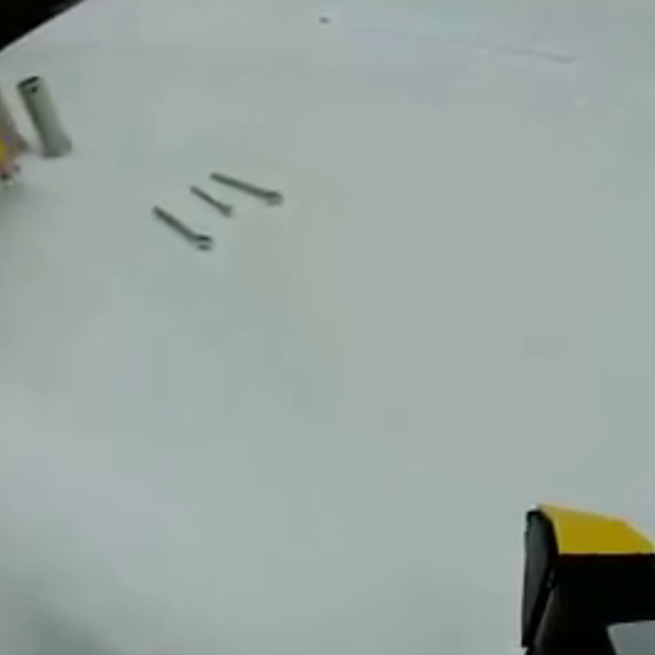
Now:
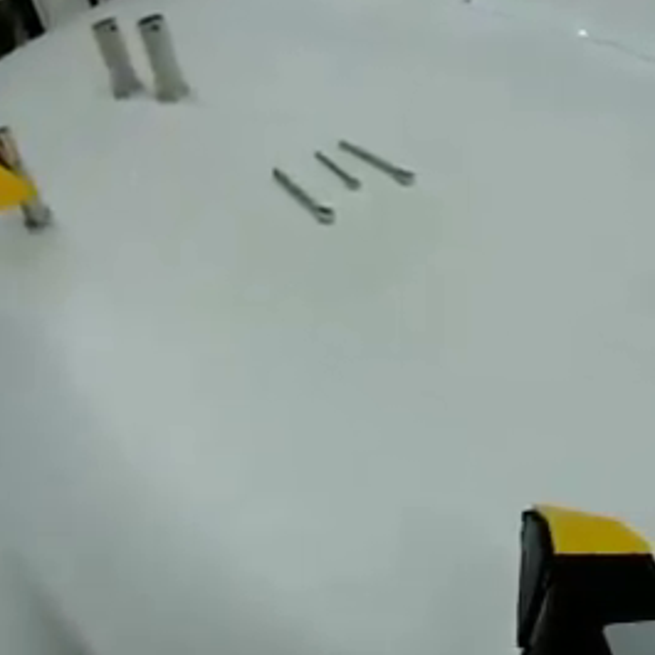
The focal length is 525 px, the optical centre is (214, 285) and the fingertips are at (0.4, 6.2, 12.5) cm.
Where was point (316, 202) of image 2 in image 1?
[195, 232]
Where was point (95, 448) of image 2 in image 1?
[25, 479]
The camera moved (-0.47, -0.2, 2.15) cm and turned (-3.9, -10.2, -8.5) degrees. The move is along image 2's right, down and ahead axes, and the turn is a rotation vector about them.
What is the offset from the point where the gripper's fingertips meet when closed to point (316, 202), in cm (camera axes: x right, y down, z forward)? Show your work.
Match in image 1: (195, 232)
Lens distortion: too large to triangulate
Estimated depth ≈ 25.6 cm
Right of the camera = (x - centre x) * depth / focal length = (316 - 214) * 25.6 / 525 = 5.0 cm
Down from the camera = (y - centre y) * depth / focal length = (202 - 285) * 25.6 / 525 = -4.0 cm
From the fingertips = (right, down, depth) - fingertips = (5.0, -4.0, 25.6) - (0.4, 6.2, 12.5) = (4.6, -10.2, 13.1) cm
Between the fingers? no
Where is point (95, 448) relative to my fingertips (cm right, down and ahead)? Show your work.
Match in image 1: (25, 479)
Lens distortion: too large to triangulate
Estimated depth ≈ 19.3 cm
Right of the camera ≈ -4.6 cm
Down from the camera ≈ 6.3 cm
From the fingertips = (right, down, depth) - fingertips = (-4.6, 6.3, 19.3) - (0.4, 6.2, 12.5) = (-5.0, 0.1, 6.8) cm
Between the fingers? no
